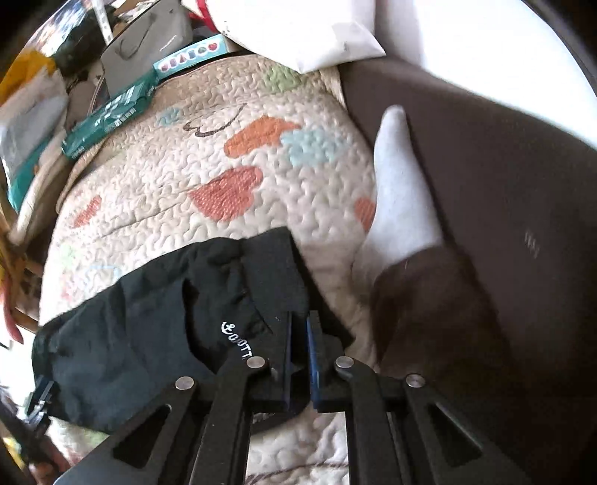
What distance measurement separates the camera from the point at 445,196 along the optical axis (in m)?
0.17

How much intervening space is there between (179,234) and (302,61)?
12.64 inches

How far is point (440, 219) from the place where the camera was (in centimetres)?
17.7

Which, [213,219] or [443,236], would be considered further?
[213,219]

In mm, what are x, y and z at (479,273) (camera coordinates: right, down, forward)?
(142, 13, 135)

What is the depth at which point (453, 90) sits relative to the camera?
122 millimetres

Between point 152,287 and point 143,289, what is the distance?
11 mm

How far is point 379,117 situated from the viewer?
0.24m

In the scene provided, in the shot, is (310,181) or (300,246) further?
(310,181)

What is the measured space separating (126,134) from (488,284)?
67.9 cm

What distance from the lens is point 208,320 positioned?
16.0 centimetres

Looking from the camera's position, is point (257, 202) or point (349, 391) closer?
point (349, 391)

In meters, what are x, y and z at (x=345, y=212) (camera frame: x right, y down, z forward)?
(0.055, -0.048, 0.243)

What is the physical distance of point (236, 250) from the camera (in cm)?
18.8

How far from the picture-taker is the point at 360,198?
252 mm

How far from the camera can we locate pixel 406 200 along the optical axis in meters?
0.19

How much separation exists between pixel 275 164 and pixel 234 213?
83mm
